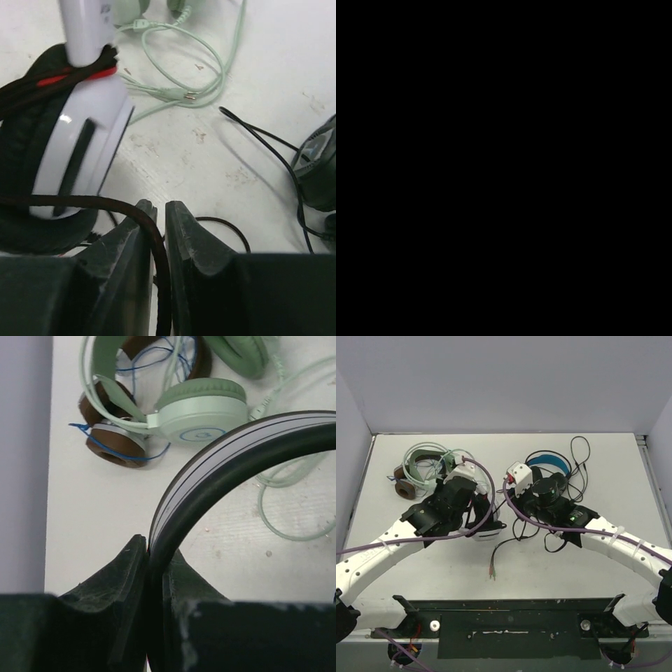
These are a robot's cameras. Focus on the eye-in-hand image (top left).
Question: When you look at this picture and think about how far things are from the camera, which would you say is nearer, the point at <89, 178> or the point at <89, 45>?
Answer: the point at <89, 45>

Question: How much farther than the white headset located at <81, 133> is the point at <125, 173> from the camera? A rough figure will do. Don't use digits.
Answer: twenty centimetres

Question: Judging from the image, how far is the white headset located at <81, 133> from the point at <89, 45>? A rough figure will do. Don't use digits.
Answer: four centimetres

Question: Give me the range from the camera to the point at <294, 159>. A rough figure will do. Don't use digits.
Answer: thirty-five centimetres

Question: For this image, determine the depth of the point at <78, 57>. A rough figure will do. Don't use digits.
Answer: fourteen centimetres

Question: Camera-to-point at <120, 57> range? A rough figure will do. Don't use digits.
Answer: thirty-nine centimetres

